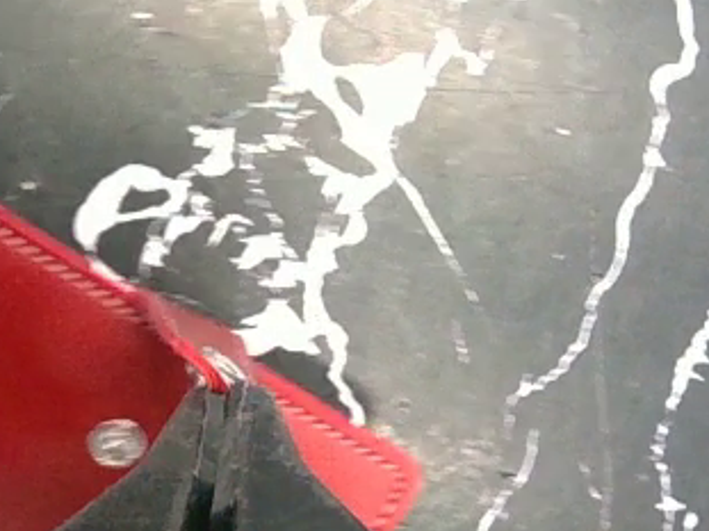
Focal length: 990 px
Operator: At what distance from the camera does pixel (108, 340) appear? Tell me briefly.
Robot: 0.178 metres, roughly.
Operator: At what distance from the camera does pixel (78, 110) appear? Tell me briefly.
Robot: 0.187 metres, roughly.
Operator: At what distance from the camera does pixel (493, 313) appear? Tell me briefly.
Robot: 0.209 metres, roughly.
